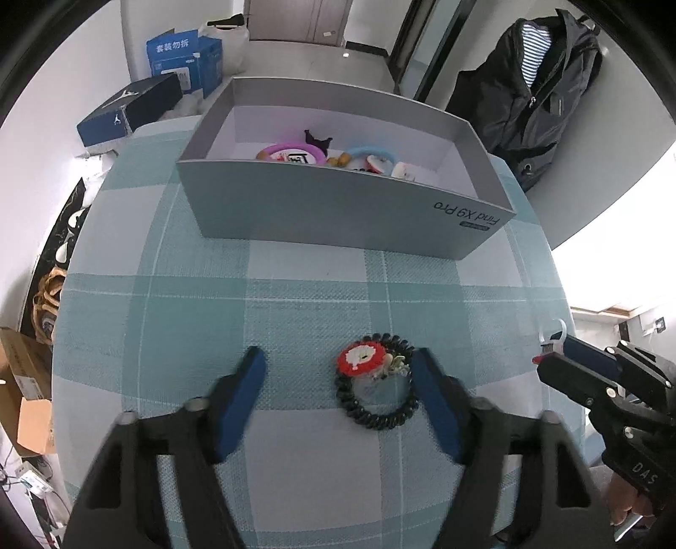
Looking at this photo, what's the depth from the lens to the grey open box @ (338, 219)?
0.134 m
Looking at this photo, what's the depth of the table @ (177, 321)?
0.123 m
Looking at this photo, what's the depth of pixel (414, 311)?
0.156 m
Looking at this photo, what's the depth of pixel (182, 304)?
0.127 m
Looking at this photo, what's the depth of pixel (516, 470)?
0.123 m
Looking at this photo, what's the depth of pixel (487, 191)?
0.145 m
